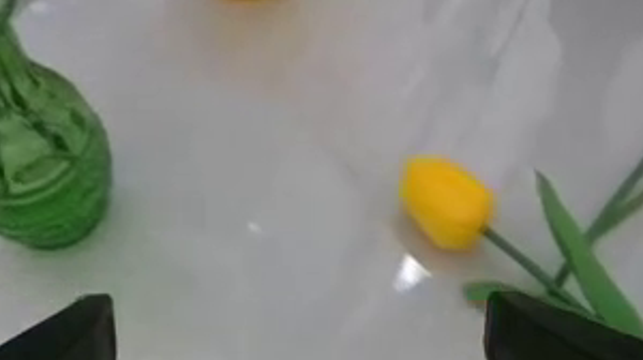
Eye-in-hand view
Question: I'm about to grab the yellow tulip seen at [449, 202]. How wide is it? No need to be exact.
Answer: 3 centimetres.

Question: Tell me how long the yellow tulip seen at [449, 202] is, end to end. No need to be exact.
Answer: 5 centimetres.

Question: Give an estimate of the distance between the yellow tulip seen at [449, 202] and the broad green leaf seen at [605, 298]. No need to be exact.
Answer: 8 centimetres.

